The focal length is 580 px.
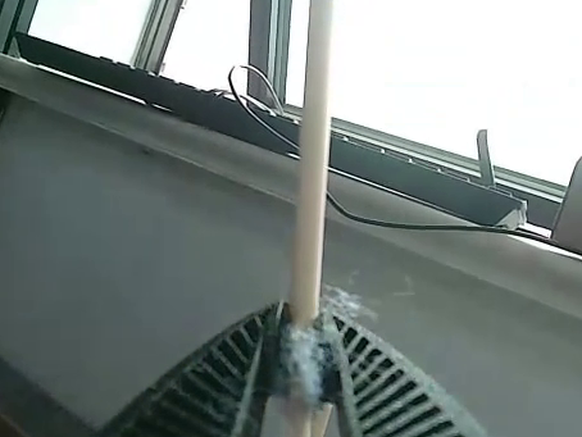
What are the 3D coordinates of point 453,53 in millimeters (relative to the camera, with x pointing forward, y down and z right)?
(724, -212, 207)

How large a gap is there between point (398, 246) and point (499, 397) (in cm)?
11.2

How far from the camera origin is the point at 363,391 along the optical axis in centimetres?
9.9

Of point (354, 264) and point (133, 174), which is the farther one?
point (133, 174)

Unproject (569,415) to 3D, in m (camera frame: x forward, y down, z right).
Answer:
(0.322, 0.113, 0.160)

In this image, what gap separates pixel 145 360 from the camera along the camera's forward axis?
1.599 ft

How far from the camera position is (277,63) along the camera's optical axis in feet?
2.758

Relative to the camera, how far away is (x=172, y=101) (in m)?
0.436

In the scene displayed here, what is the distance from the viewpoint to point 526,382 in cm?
33.5

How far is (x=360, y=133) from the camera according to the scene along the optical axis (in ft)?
2.661

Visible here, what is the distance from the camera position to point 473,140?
738 millimetres

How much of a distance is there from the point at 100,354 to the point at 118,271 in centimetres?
7.3

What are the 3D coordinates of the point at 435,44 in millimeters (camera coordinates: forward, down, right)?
(733, -226, 186)

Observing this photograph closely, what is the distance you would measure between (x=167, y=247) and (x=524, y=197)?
0.430m

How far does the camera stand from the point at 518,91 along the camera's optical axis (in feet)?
2.262

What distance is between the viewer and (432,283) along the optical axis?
14.54 inches

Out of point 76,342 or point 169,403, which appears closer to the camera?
point 169,403

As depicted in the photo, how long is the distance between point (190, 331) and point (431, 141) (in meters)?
0.453

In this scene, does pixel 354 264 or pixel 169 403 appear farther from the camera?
pixel 354 264

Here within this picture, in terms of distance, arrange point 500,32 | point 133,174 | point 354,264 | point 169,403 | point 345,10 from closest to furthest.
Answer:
point 169,403
point 354,264
point 133,174
point 500,32
point 345,10

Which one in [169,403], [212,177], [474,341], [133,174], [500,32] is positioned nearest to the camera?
[169,403]

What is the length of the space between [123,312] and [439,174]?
0.983ft

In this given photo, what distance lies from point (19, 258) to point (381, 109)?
0.486m
